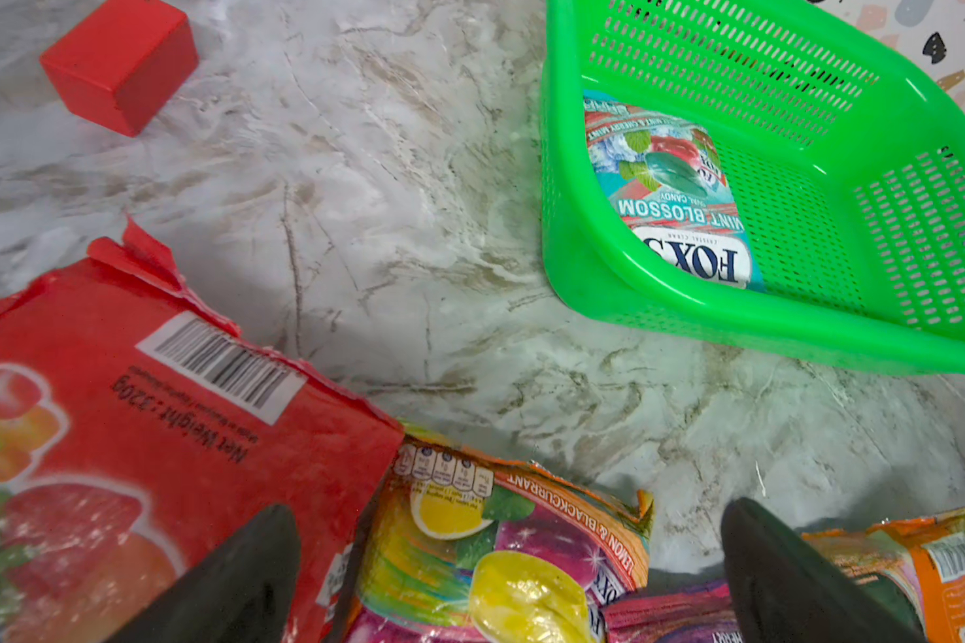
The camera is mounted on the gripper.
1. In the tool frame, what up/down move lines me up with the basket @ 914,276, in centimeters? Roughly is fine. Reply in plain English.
The up/down offset of the basket @ 914,276 from the tool axis, in the end effector's frame, is 7 cm down.
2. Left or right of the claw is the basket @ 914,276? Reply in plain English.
To grasp the basket, the jaws have to slide right.
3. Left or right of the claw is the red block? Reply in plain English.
To grasp the red block, the jaws have to slide left.
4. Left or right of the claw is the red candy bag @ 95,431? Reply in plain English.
To grasp the red candy bag @ 95,431, the jaws have to slide left.
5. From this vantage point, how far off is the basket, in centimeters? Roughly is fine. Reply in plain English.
The estimated depth of the basket from the camera is 34 cm.
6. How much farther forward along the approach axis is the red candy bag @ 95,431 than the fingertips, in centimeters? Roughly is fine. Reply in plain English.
Counting only the direction the gripper points, the red candy bag @ 95,431 is ahead of the jaw tips by 3 cm.
